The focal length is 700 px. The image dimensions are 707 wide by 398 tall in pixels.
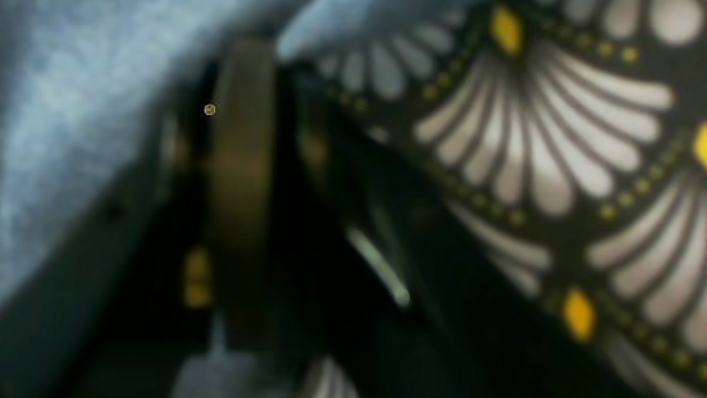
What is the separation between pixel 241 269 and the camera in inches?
3.67

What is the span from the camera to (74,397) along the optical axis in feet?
0.203

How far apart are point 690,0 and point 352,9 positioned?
43mm

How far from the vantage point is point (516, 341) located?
0.068m

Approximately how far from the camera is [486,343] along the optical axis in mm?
67

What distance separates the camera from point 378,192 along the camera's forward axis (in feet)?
0.280

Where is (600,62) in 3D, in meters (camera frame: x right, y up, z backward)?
(0.031, 0.018, -0.093)

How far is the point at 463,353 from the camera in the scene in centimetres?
6.6

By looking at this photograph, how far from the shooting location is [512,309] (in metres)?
0.072

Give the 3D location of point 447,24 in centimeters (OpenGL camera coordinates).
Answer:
(1.3, 2.6, -10.3)

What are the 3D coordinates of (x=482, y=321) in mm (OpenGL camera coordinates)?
(12, -12, -70)

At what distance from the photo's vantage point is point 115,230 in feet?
0.259

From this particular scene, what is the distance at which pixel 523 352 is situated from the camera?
0.067m
